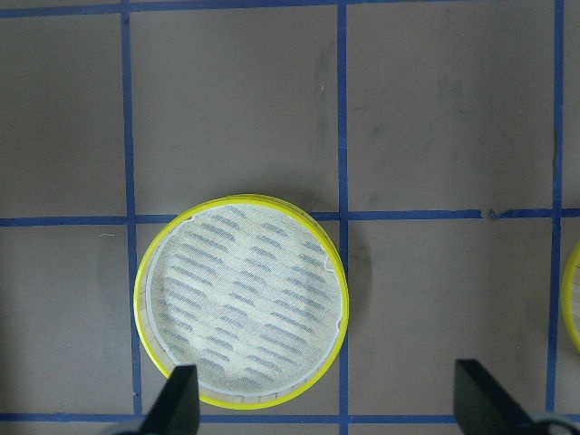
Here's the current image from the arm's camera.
### If I drew a straight line from the point at column 6, row 385 to the point at column 210, row 39, how long would it be?
A: 34.3 in
B: 18.9 in
B

### Distance between the point at column 434, row 207 and the point at column 41, row 137 please
A: 18.0 in
B: 34.1 in
A

### From the camera's point of view, is the point at column 25, row 329 more than 9 in away?
A: Yes
B: No
A

### How far off is the point at column 6, row 385 from whoever took this picture?
A: 19.8 in
B: 79.7 in
C: 39.7 in
D: 159.7 in
A

### Need depth of the point at column 210, row 39 from the camera.
A: 1.8 in
B: 3.9 in
C: 18.4 in
D: 8.5 in
C

### Estimate how far the point at column 498, row 59 lies from the point at column 349, row 181 in the physical scene.
A: 3.6 in
B: 12.7 in
C: 5.5 in
D: 8.3 in
D

### depth of the point at column 349, row 181
A: 27.8 in
B: 18.6 in
B

